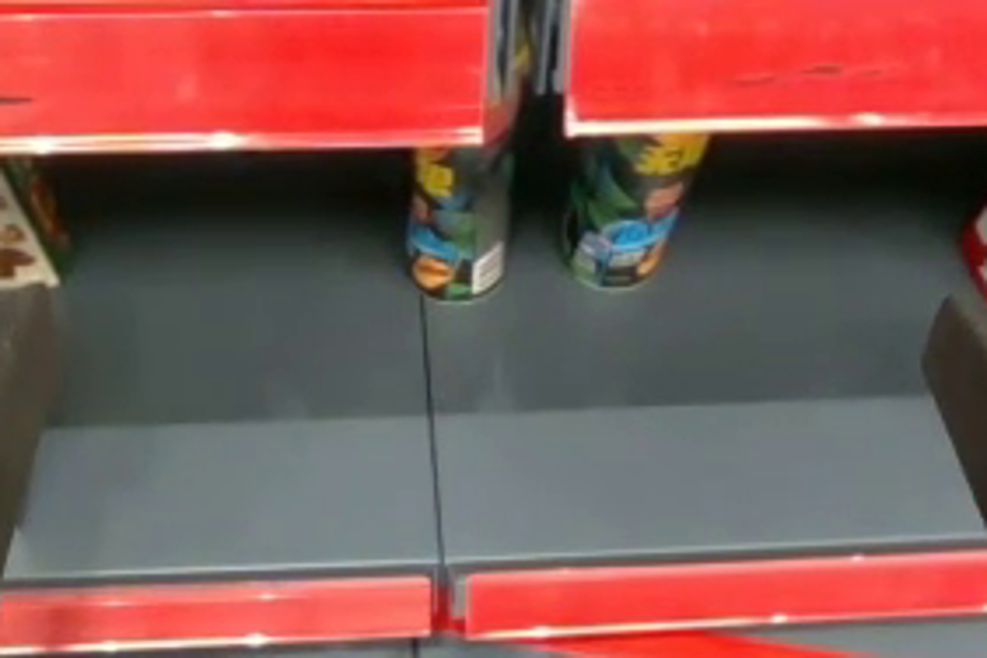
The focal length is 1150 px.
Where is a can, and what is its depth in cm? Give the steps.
Location: (638, 169)
Endpoints: (573, 194), (675, 216)
Span in pixels = sqrt((675 - 573)**2 + (216 - 194)**2) = 104 px
Actual span ~ 5.9 cm
Depth = focal length * actual span / span in pixels = 1150 * 5.9 / 104 = 65.2 cm
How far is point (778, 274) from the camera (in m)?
0.691
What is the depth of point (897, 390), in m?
0.655
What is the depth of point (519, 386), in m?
0.647
